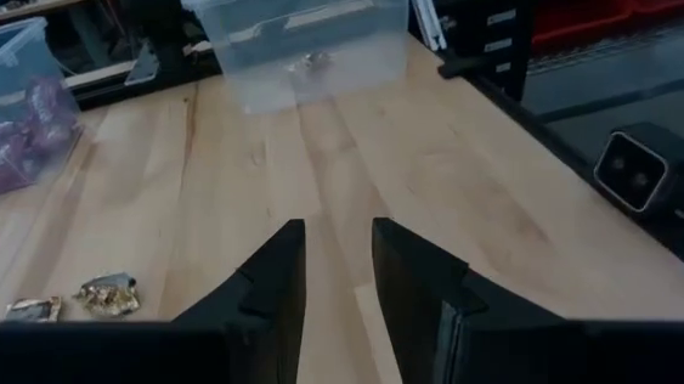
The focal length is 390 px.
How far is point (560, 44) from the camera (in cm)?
152.2
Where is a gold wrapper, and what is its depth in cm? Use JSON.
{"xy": [107, 297], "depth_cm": 29.1}
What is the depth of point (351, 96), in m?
0.47
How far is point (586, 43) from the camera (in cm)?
153.7
